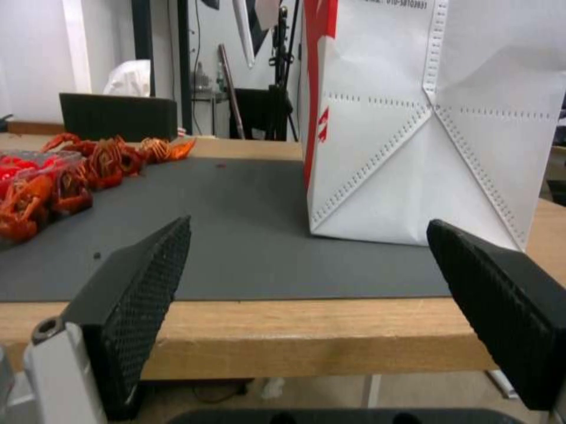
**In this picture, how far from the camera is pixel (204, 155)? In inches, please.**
22.5

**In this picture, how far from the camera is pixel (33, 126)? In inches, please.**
27.1

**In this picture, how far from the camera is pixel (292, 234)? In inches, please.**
10.1

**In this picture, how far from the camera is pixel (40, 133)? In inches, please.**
27.5

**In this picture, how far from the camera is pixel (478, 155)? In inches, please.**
8.5

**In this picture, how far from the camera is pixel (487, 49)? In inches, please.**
7.7

